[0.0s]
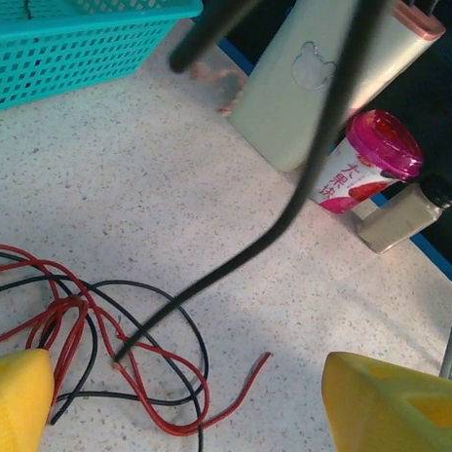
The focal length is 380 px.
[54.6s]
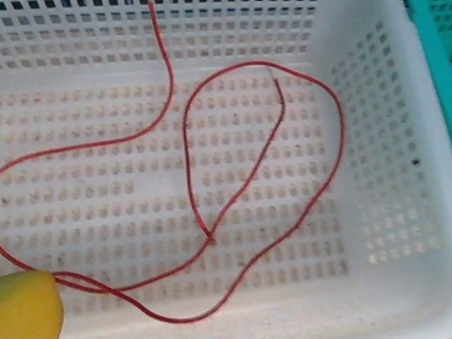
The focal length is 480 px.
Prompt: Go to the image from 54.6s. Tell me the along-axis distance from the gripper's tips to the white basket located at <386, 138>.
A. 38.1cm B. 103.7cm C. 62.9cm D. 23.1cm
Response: D

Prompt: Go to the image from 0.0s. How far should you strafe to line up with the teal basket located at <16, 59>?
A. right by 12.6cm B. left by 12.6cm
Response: B

